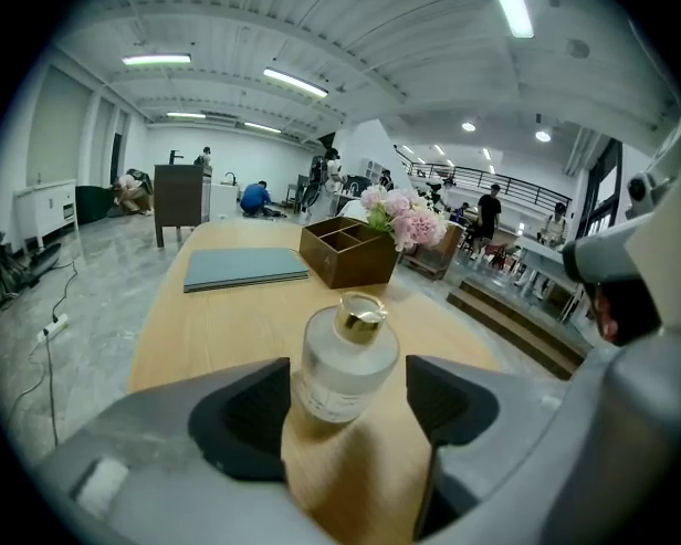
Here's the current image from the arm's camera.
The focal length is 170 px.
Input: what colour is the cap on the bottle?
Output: the bottle's cap is gold.
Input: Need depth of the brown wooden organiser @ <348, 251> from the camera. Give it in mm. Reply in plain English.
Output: The brown wooden organiser @ <348, 251> is at a depth of 282 mm.
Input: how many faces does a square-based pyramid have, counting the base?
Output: a square-based pyramid has five faces.
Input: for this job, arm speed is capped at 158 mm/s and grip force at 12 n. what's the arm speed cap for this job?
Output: 158 mm/s
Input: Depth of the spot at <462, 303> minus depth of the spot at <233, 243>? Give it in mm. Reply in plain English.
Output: Taking the spot at <233, 243> as the reference, the spot at <462, 303> is farther away by 920 mm.
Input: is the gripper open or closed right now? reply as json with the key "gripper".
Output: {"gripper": "open"}
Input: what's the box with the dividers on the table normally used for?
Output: it's normally used for keeping small things sorted and tidy.
